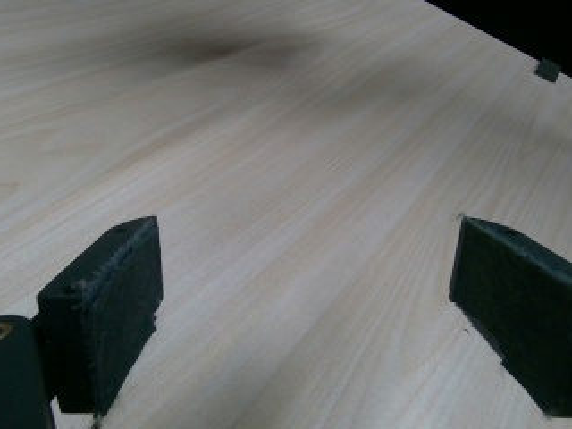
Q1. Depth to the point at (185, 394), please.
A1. About 128 millimetres.

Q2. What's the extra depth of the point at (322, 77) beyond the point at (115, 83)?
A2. About 59 millimetres.

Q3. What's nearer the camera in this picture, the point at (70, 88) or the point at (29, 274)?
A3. The point at (29, 274).

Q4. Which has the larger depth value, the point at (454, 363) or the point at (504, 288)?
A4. The point at (454, 363).

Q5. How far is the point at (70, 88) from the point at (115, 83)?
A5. About 24 millimetres.

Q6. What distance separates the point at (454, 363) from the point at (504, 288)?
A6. About 96 millimetres.

